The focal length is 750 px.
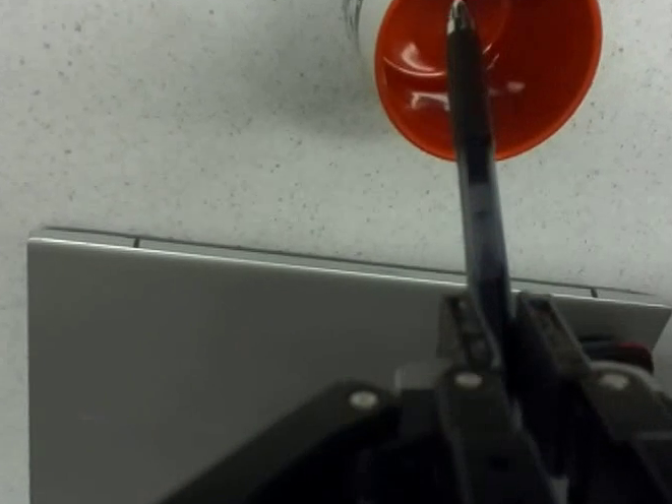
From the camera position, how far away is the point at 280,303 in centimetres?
40.6

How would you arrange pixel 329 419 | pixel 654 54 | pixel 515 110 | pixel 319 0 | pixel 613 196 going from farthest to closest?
pixel 613 196, pixel 654 54, pixel 319 0, pixel 515 110, pixel 329 419

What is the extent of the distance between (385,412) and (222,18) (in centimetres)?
26.8

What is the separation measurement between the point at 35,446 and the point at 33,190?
161 millimetres

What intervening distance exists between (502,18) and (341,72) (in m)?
0.079

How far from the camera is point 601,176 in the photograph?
0.404 metres

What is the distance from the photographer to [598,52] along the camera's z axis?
268mm

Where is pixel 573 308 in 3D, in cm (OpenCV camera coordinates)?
(13.6, 3.2, 42.2)

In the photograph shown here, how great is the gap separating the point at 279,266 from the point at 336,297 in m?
0.037

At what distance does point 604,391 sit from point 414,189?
0.918 feet

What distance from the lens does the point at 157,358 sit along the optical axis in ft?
1.363

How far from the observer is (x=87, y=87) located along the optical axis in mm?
353

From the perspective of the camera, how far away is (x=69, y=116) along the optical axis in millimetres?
359

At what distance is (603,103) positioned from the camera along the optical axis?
0.382m

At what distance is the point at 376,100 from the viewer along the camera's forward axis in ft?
1.211

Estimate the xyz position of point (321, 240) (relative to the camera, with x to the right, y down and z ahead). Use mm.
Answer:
(-8, -6, 408)

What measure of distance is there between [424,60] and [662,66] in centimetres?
12.8

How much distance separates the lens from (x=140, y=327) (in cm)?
40.3

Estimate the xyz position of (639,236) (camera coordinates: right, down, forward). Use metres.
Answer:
(0.176, -0.009, 0.427)

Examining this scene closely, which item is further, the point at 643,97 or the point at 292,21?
the point at 643,97

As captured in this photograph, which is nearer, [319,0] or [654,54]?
[319,0]

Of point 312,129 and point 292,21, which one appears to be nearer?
point 292,21

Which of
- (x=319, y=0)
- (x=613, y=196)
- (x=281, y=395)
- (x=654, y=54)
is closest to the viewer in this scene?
(x=319, y=0)
